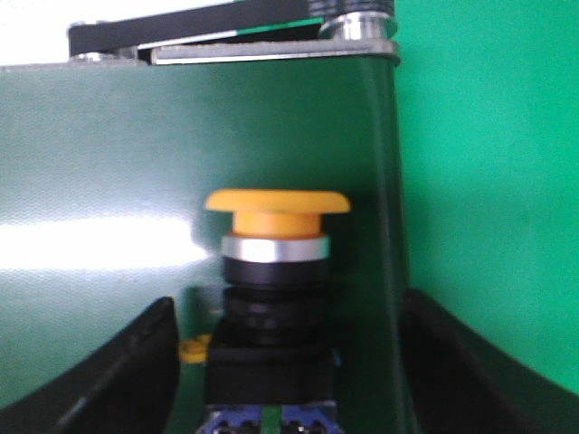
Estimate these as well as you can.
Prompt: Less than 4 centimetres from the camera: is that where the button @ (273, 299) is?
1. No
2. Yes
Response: 1. No

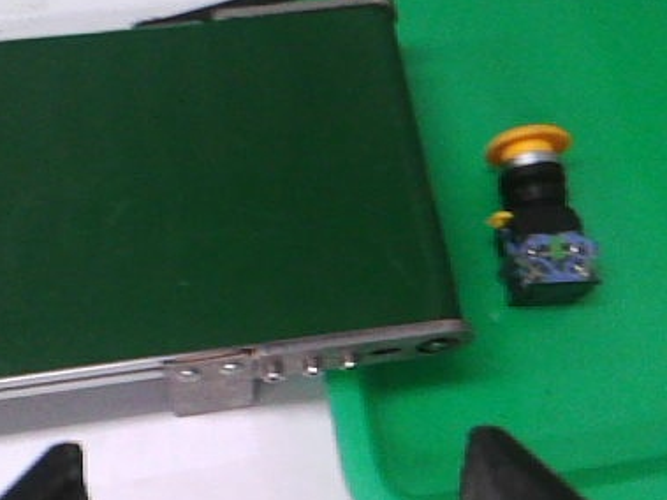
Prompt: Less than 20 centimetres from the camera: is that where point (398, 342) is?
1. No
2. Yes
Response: 1. No

